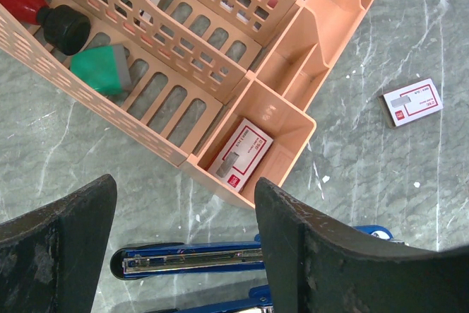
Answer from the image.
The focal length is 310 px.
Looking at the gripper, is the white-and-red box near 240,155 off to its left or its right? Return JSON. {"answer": "right"}
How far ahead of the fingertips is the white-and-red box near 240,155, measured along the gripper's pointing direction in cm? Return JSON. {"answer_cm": 10.1}
